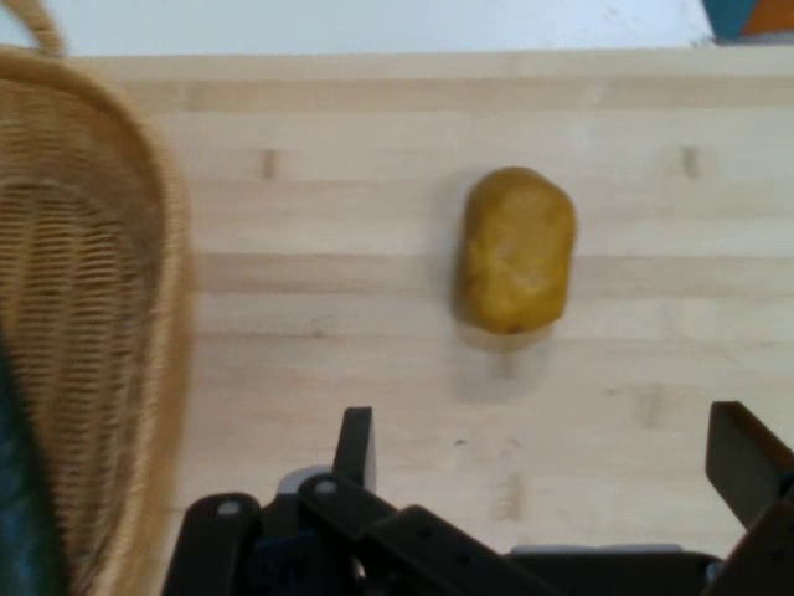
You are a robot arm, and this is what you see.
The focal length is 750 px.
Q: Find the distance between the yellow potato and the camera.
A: 37.3cm
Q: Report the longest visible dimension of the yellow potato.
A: 9.1cm
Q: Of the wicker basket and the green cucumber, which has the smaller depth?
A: The green cucumber
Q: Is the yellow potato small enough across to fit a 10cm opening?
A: Yes
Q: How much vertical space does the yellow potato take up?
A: 5.4cm
